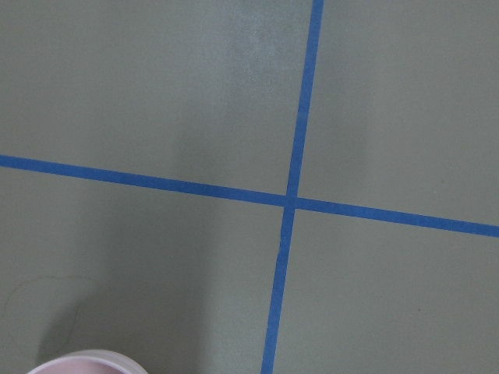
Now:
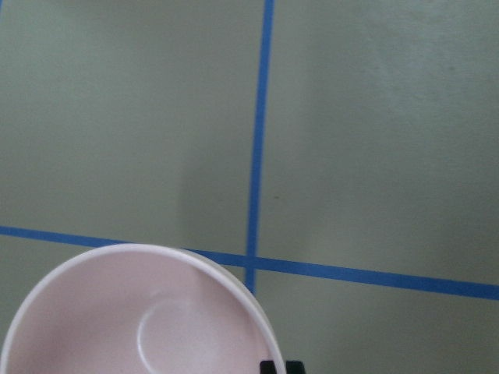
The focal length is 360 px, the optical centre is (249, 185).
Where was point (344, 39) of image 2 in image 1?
out of view
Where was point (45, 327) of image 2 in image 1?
out of view
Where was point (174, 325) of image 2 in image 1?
out of view
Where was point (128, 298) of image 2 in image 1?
out of view
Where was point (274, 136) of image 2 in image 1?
out of view
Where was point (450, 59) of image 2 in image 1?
out of view
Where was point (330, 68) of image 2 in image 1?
out of view
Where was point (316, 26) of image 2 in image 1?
out of view
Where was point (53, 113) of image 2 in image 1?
out of view
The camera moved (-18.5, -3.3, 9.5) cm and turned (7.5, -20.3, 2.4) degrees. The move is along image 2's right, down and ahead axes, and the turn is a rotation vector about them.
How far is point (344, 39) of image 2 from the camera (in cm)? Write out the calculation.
Same point in image 1: out of view, so can't triangulate
Depth by eye ≈ 30.5 cm
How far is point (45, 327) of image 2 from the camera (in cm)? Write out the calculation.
Same point in image 1: out of view, so can't triangulate
Depth by eye ≈ 17.1 cm
